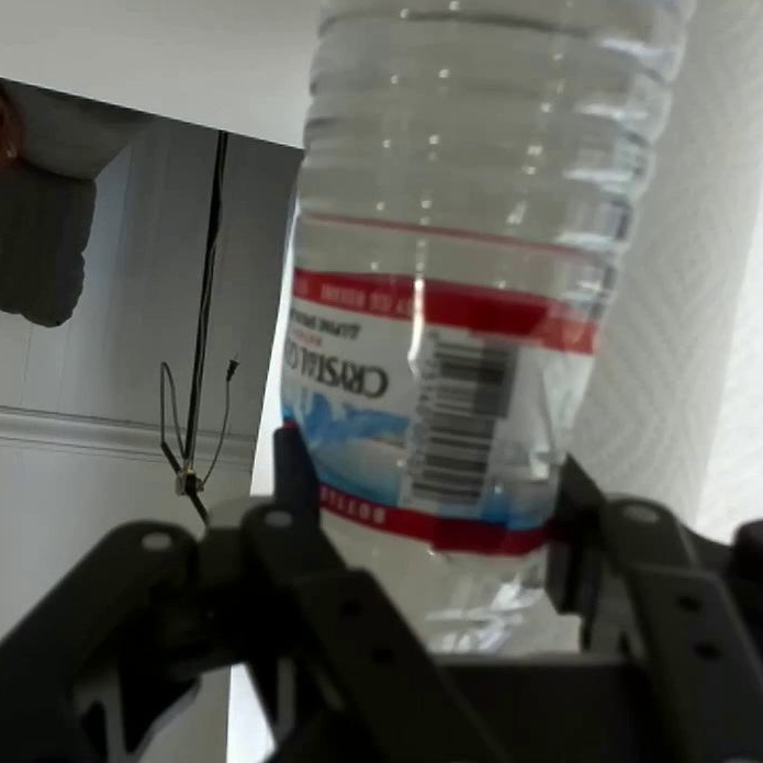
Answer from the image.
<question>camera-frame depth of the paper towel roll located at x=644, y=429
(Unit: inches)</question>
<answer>I'd estimate 9.0 in.</answer>
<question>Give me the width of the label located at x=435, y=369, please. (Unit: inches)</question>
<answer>1.9 in wide.</answer>
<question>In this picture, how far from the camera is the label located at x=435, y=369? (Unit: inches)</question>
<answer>I'd estimate 5.0 in.</answer>
